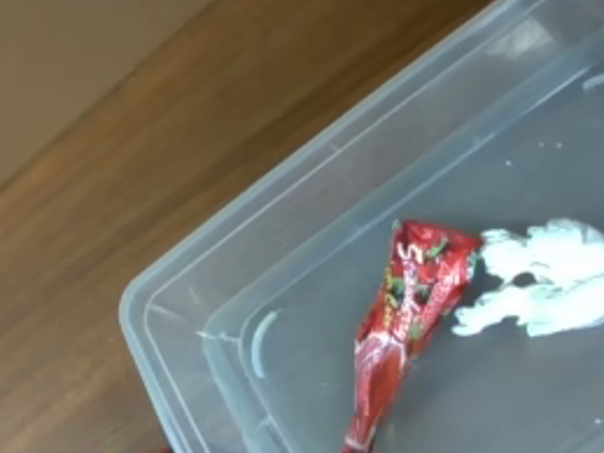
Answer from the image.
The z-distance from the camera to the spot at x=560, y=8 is 36.8 cm.
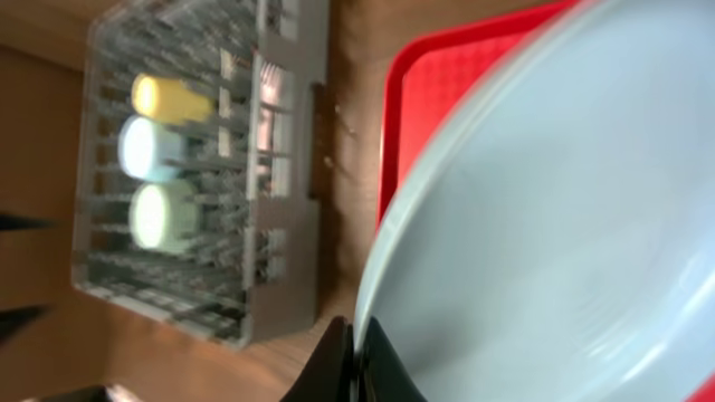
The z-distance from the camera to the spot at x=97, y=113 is 56.1 cm.
